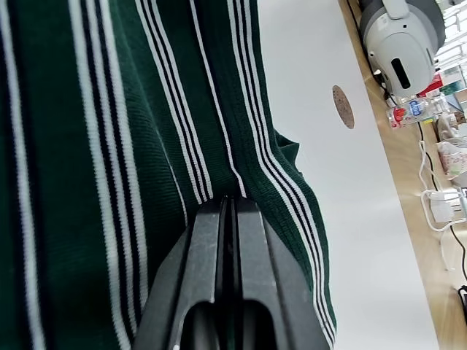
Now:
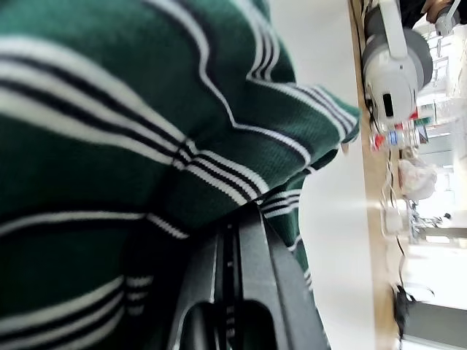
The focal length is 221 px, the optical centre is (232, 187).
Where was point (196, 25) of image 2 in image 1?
out of view
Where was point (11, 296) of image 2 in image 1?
out of view
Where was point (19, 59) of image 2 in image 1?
out of view
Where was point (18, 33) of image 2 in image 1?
out of view
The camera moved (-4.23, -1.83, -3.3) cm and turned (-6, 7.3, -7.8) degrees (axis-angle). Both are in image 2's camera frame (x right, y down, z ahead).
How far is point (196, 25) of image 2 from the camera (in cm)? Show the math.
Same point in image 1: out of view, so can't triangulate
Depth ≈ 6.6 cm
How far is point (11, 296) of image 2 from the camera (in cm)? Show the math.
Same point in image 1: out of view, so can't triangulate
Depth ≈ 4.9 cm
